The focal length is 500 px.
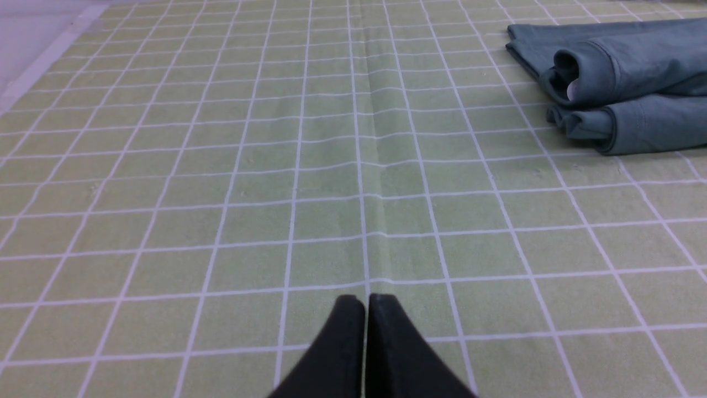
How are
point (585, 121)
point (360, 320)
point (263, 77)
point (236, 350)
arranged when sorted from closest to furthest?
1. point (360, 320)
2. point (236, 350)
3. point (585, 121)
4. point (263, 77)

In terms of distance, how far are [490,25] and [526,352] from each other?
0.462m

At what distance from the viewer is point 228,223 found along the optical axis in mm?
345

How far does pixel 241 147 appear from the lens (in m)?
0.420

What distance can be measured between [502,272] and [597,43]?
24.1cm

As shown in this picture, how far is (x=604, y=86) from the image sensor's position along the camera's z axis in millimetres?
385

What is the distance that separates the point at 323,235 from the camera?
33.2 cm

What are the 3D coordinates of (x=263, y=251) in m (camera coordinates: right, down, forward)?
(-0.060, 0.030, 0.323)

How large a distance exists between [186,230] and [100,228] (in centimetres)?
6.1

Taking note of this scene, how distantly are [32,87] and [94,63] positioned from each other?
0.071m

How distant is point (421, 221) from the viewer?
0.337 m

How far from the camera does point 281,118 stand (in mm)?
457

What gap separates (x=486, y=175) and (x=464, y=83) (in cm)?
15.4

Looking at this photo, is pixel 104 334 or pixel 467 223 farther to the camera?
pixel 467 223

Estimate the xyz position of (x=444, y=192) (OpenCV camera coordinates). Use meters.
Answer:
(0.064, -0.009, 0.360)

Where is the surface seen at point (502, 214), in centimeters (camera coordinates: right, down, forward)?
(9.9, 0.6, 33.9)

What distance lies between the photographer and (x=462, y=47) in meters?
0.560

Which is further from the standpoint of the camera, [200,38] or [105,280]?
[200,38]

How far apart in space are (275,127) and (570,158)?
0.246m

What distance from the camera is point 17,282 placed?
0.312 meters

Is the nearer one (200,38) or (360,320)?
(360,320)

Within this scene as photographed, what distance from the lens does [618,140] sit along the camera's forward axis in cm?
36.7

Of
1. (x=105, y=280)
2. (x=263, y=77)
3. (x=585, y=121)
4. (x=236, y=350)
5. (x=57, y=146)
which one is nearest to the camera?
(x=236, y=350)
